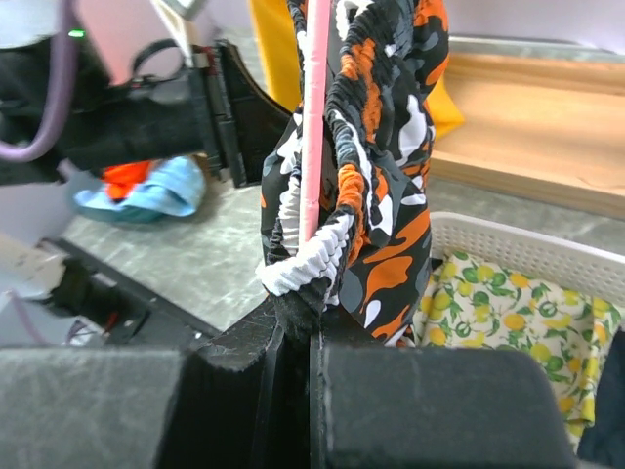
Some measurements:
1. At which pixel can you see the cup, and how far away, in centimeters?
cup not found
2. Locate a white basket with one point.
(547, 249)
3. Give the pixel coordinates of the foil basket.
not visible
